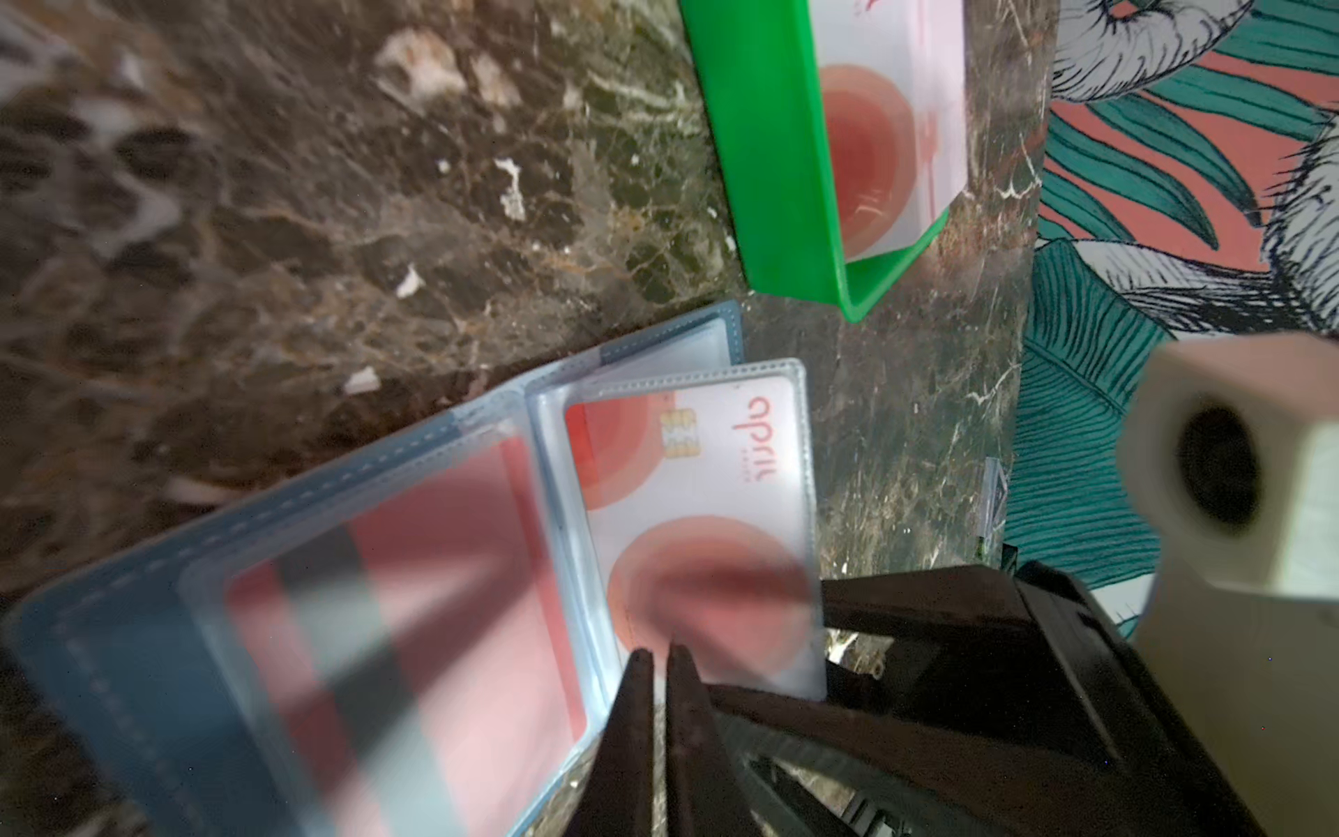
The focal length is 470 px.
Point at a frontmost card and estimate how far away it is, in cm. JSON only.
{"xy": [690, 451], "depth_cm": 10.6}
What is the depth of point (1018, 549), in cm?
59.2
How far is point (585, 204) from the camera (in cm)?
11.8
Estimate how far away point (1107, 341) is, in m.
0.510
